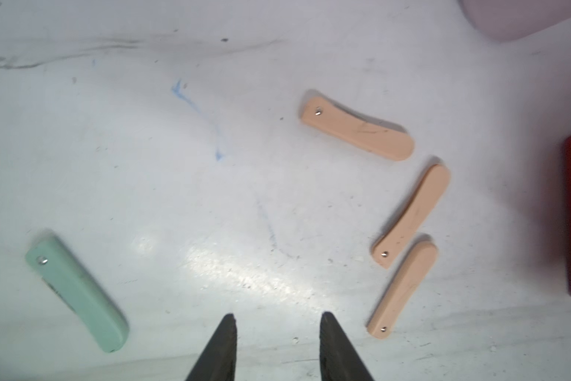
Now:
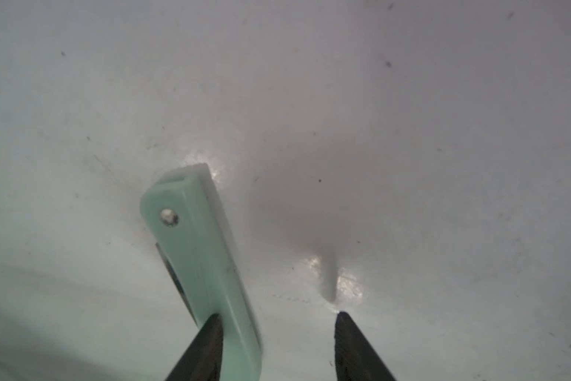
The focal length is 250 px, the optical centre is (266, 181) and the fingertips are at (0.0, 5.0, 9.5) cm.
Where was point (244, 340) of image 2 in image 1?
[107, 315]
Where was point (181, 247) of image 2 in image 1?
[52, 273]
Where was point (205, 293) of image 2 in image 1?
[76, 295]
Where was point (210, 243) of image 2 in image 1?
[68, 266]
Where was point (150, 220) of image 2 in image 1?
[33, 265]
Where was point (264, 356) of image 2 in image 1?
[129, 323]
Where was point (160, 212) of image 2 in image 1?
[37, 259]
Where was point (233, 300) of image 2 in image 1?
[92, 293]
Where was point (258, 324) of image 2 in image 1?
[117, 304]
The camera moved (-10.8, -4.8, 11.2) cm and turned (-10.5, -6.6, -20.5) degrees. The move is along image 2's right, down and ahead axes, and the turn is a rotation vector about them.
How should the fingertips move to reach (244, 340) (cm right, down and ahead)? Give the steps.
Match in image 1: (107, 315)
Lens distortion: small
Without the rotation = (107, 315) rotated by (10.5, 6.6, 20.5) degrees = (127, 205)
Shift in y = 205 - 340 = -135 px
Pixels from centre = 205 - 181 = 24 px
Depth = (focal length * move down - pixels from centre * move ahead) / shift = (250 * (-4.8) - 24 * 11.2) / (-135) = (-1200 - 268.8) / (-135) = -1468.8 / (-135) = 10.9 cm
Right of the camera ~ -1.0 cm
Down from the camera ~ 6.5 cm
Offset = (right, down, depth) - fingertips = (-1.0, 6.5, 10.9) - (0.0, 5.0, 9.5) = (-1.0, 1.5, 1.4) cm
Would closing now pinch that exact spot? no
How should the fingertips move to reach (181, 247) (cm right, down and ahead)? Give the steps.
Match in image 1: (52, 273)
Lens distortion: small, but non-square pixels can throw off triangulation
Estimated depth ~ 8.7 cm
Right of the camera ~ -3.0 cm
Down from the camera ~ 2.1 cm
Offset = (right, down, depth) - fingertips = (-3.0, 2.1, 8.7) - (0.0, 5.0, 9.5) = (-3.0, -2.9, -0.8) cm
Would closing now pinch that exact spot? no
